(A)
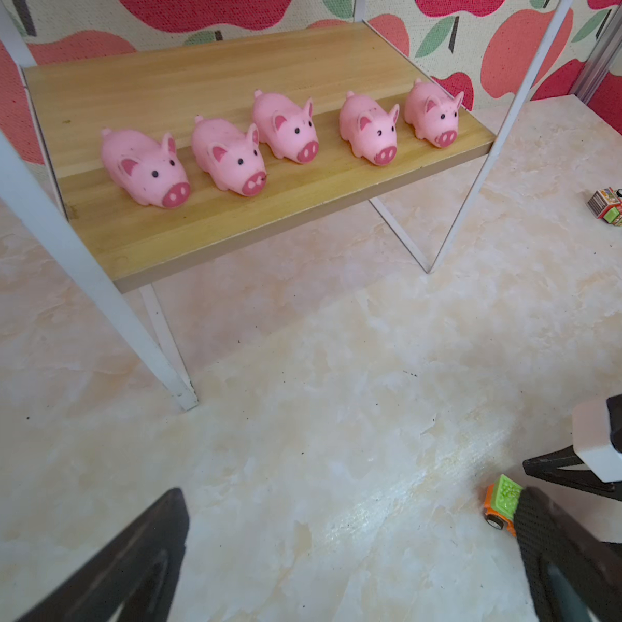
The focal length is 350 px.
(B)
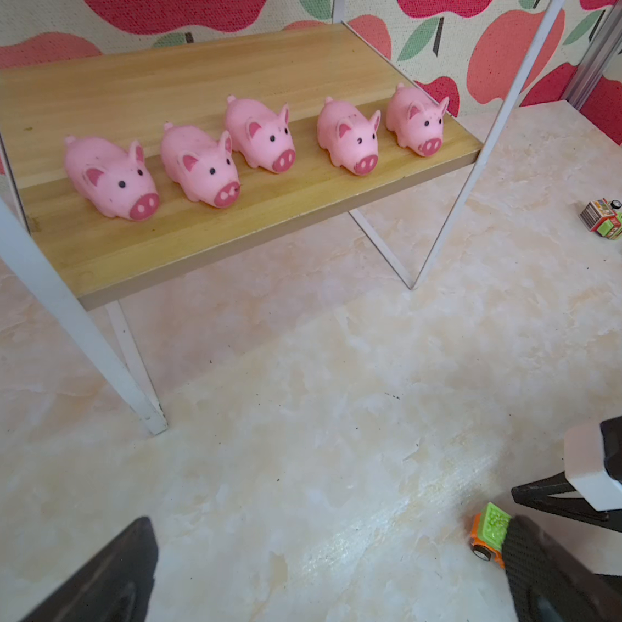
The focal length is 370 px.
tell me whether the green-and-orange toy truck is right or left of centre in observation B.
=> Right
